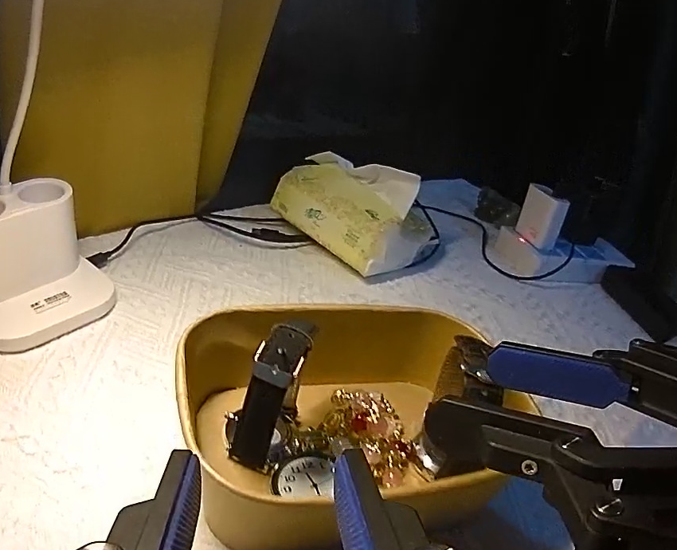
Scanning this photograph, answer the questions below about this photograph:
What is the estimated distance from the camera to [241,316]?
238mm

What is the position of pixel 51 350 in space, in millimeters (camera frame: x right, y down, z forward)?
(-171, 42, 255)

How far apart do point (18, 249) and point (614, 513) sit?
1.069 feet

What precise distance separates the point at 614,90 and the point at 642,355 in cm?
95.9

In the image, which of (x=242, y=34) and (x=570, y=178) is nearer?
(x=242, y=34)

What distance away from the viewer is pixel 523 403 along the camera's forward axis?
0.225 metres

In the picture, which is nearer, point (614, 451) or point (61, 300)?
point (614, 451)

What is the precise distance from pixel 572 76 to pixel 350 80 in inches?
22.65

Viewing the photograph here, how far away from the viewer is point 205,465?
152 mm

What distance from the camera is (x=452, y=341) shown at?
274 mm

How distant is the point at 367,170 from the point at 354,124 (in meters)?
0.262

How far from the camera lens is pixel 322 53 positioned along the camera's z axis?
0.596 meters

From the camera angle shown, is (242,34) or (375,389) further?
(242,34)

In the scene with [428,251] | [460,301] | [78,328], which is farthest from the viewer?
[428,251]

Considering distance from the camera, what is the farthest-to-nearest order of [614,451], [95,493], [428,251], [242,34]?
1. [428,251]
2. [242,34]
3. [95,493]
4. [614,451]

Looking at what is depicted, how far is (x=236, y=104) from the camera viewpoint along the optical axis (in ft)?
1.352

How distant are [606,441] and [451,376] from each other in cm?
15.5

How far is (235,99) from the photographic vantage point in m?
0.407

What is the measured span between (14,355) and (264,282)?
0.628 feet

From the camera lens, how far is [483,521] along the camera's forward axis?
218 millimetres

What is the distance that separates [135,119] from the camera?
348mm

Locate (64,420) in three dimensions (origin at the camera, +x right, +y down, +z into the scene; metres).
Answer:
(-0.139, 0.072, 0.214)

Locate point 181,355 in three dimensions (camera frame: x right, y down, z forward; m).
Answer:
(-0.066, 0.033, 0.198)
